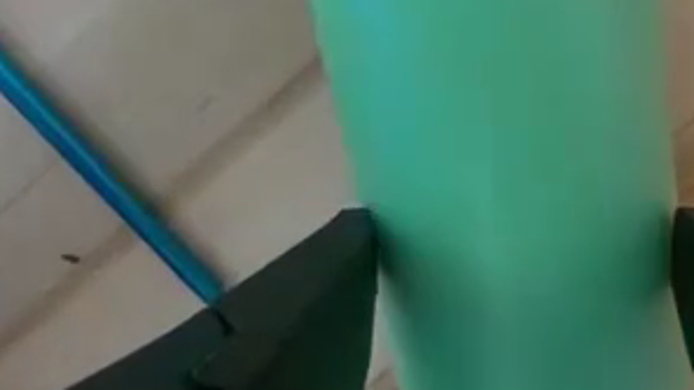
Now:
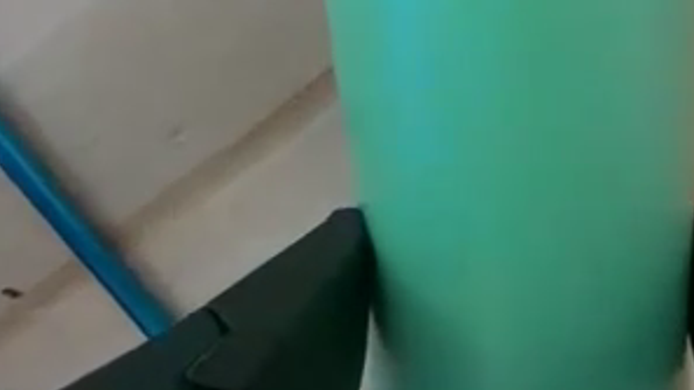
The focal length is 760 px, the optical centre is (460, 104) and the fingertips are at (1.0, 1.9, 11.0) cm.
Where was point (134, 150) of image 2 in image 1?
[168, 122]
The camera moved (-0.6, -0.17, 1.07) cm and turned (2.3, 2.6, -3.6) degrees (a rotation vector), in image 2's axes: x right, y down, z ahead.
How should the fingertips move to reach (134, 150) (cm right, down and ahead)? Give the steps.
Match in image 1: (168, 122)
Lens distortion: small, but the point shifts too little to triangulate reliably
Estimated depth ≈ 11.7 cm
Right of the camera = (x − centre x) × depth ÷ focal length = (134 − 460) × 11.7 ÷ 760 = -5.0 cm
Down from the camera = (y − centre y) × depth ÷ focal length = (150 − 104) × 11.7 ÷ 760 = 0.7 cm
From the fingertips = (right, down, depth) − fingertips = (-5.0, 0.7, 11.7) − (1.0, 1.9, 11.0) = (-6.0, -1.2, 0.7) cm
Between the fingers? no
